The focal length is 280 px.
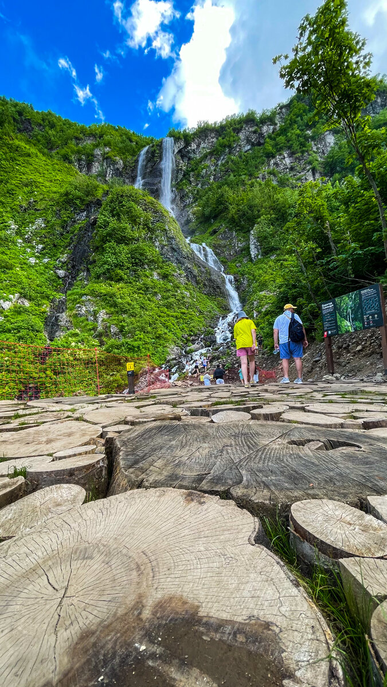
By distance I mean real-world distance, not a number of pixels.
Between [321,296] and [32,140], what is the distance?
98.3 feet

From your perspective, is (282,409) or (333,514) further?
(282,409)

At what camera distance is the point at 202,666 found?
1.25 feet

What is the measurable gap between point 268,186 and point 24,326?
75.2 feet

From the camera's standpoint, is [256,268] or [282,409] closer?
[282,409]

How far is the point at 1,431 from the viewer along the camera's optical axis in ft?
6.93

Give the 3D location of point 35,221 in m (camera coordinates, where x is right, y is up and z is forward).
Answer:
(-9.87, 7.63, 17.62)

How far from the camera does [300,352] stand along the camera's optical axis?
19.3ft

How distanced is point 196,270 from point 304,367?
491 inches

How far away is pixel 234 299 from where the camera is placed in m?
19.1

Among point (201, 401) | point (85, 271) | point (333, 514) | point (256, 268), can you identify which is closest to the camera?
point (333, 514)

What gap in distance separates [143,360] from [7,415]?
872 centimetres

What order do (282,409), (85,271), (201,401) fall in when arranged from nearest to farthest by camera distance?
(282,409), (201,401), (85,271)

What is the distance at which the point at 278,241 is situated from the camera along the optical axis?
1991 centimetres

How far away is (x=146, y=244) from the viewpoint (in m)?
17.6

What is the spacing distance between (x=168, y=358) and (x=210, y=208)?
20348mm

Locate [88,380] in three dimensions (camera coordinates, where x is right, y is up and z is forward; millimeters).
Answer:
(-3414, -1215, 9148)

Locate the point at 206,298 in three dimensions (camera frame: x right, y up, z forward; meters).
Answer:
(0.83, 2.83, 17.80)

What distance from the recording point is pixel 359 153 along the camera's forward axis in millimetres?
5934

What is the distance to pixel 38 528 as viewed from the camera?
76 centimetres

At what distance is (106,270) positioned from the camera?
51.1ft

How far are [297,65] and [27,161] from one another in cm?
2295

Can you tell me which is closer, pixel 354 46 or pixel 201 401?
pixel 201 401
